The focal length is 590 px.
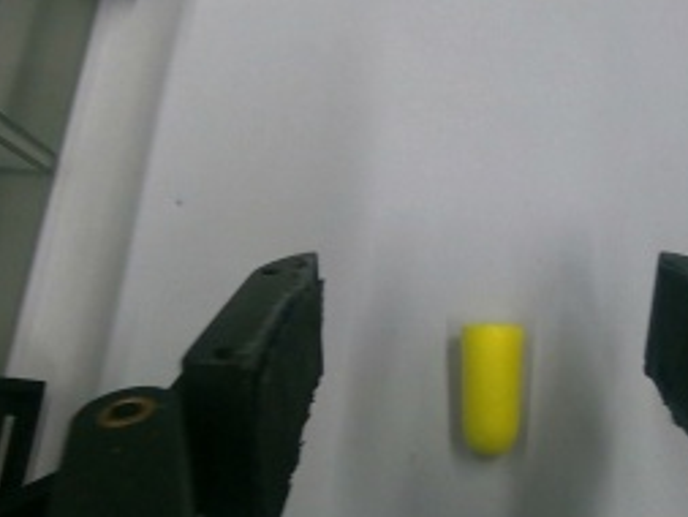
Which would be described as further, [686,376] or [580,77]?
[580,77]

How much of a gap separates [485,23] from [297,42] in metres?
0.046

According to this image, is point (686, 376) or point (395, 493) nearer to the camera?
point (686, 376)

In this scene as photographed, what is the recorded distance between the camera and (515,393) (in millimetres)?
112

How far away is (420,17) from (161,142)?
0.068 metres

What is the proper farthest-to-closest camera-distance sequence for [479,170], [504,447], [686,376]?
1. [479,170]
2. [504,447]
3. [686,376]

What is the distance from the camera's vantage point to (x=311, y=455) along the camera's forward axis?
12.3 cm

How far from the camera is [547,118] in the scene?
13.3 centimetres

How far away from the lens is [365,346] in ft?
0.415

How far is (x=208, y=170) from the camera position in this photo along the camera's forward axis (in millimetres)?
141

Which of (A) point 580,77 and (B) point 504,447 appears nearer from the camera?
(B) point 504,447

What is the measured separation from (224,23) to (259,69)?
16 millimetres

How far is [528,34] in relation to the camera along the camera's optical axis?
0.139 metres

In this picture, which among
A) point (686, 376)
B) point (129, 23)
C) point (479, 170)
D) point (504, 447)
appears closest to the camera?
point (686, 376)

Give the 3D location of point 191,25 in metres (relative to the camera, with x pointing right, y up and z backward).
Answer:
(-0.036, 0.057, -0.151)

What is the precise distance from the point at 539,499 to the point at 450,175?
2.83 inches

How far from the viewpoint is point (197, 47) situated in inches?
5.87

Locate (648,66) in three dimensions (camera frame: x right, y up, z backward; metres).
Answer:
(0.073, 0.047, -0.133)

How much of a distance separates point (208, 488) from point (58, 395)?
0.250ft

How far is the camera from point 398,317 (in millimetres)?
127

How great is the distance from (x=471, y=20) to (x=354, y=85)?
0.110 ft

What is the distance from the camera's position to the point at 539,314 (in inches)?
4.85

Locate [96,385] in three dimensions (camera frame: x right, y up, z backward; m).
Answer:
(-0.051, -0.026, -0.132)
